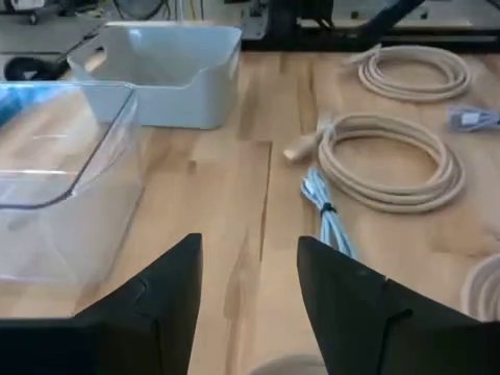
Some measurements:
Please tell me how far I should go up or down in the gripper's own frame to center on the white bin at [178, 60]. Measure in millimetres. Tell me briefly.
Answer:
Shift 66 millimeters up.
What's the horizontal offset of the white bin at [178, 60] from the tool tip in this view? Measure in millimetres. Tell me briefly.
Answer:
Maybe 72 millimeters left.
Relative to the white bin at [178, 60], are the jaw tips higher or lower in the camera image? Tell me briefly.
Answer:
The jaw tips are lower in the camera image.
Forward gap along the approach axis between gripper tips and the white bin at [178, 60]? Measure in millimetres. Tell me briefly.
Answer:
432 millimeters from the fingertips.
